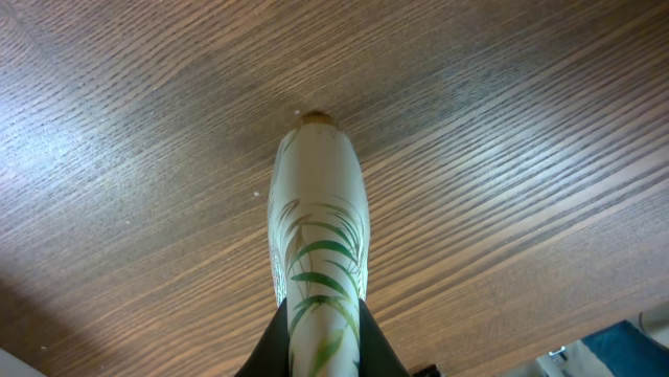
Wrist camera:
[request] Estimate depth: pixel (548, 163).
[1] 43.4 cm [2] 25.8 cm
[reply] 2
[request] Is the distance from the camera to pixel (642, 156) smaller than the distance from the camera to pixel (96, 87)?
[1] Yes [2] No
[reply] 2
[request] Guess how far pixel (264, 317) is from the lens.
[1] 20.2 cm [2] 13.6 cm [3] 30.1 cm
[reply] 3
